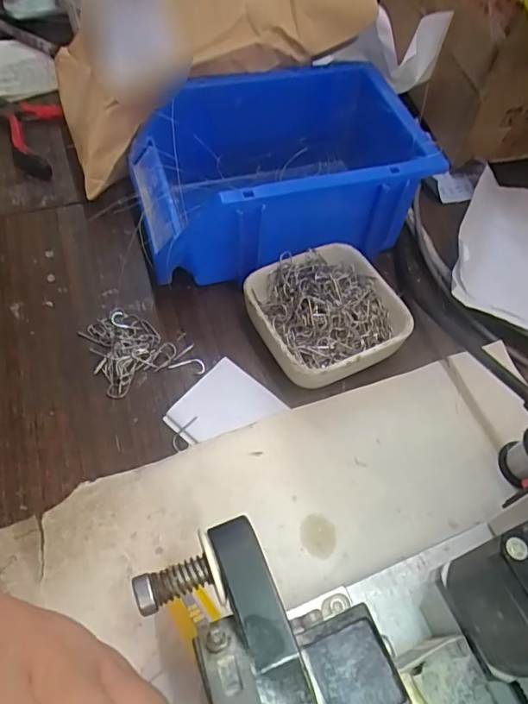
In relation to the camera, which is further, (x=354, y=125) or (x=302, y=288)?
(x=354, y=125)

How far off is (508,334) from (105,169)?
29.6 cm

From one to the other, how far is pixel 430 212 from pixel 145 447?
27.3 centimetres

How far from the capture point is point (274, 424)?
28.9cm

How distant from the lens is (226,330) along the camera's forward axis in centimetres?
33.0

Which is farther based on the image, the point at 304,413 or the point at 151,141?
the point at 151,141

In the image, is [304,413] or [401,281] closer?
[304,413]

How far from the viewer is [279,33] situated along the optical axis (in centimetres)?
34.2

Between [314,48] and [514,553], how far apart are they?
0.35 metres

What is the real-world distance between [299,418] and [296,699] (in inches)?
7.11

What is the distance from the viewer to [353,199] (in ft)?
1.01

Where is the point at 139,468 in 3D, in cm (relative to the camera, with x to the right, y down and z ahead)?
(-6.6, 6.2, 27.4)

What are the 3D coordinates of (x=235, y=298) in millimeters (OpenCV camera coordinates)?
(-19, -36, 342)

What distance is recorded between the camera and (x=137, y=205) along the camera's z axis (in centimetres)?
32.1

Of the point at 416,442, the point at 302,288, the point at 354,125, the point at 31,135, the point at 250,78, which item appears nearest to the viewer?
the point at 416,442

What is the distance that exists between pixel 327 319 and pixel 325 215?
0.216ft

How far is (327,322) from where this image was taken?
301 mm

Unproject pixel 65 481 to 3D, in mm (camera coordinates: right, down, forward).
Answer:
(-104, 68, 270)

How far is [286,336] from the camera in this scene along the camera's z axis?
0.31 m

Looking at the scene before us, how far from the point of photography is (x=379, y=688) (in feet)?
0.40

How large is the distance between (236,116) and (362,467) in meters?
0.26

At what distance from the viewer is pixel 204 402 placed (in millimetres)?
293

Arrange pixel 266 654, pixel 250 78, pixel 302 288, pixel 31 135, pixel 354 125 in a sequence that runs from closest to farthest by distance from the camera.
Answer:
pixel 266 654 → pixel 302 288 → pixel 250 78 → pixel 354 125 → pixel 31 135
